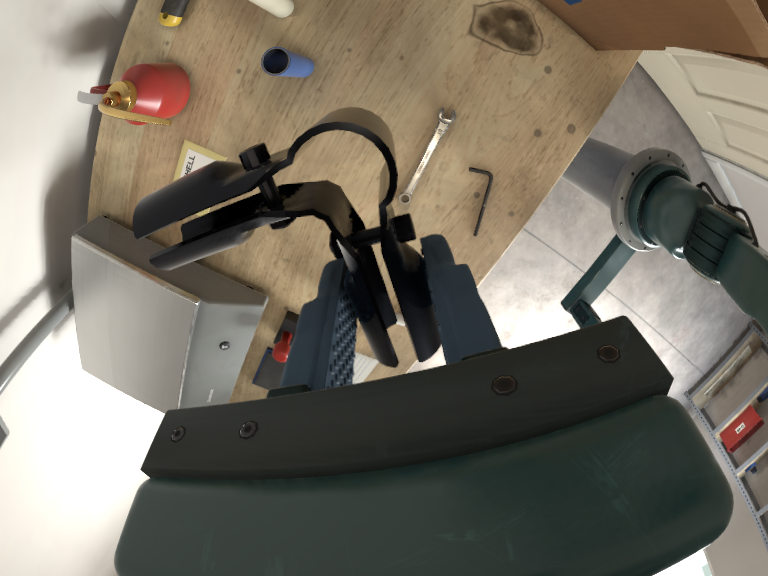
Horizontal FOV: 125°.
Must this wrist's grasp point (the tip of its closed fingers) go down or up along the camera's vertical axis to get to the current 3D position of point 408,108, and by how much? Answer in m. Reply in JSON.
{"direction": "up", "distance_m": 0.211}

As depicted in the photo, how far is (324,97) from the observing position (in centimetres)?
38.3

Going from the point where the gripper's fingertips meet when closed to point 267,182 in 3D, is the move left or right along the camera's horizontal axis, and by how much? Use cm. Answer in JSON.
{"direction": "left", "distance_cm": 4.1}

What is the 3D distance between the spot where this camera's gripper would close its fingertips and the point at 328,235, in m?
0.35

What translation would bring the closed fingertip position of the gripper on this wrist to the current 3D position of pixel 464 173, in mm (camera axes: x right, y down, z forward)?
(104, -141, 286)

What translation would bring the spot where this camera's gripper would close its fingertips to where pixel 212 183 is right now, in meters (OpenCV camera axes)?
(-0.057, -0.025, -0.051)

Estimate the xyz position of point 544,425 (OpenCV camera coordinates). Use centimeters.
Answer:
(2.5, 2.1, 4.8)

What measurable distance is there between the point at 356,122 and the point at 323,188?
0.121ft

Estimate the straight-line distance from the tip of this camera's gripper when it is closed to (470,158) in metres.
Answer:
0.34

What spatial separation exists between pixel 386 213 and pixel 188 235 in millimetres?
91

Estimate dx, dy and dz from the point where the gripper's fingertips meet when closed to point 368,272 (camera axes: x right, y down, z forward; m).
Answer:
(-0.008, 0.003, -0.005)

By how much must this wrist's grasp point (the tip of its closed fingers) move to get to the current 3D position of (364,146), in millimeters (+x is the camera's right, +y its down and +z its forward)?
(-26, -169, 266)

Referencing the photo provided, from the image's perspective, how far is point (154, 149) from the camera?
1.319 feet

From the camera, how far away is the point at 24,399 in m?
0.40

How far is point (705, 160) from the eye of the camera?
47.28 inches

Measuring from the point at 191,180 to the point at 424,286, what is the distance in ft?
0.30

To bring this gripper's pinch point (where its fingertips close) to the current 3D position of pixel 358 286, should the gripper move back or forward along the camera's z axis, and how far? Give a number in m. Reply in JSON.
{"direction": "back", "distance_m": 0.031}

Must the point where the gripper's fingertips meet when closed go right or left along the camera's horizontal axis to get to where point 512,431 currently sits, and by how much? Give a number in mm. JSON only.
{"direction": "right", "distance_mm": 18}

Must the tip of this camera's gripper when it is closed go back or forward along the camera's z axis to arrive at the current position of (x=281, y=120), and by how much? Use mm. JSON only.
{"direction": "forward", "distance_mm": 244}

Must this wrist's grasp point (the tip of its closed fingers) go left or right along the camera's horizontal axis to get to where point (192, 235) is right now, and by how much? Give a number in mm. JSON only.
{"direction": "left", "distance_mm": 84}
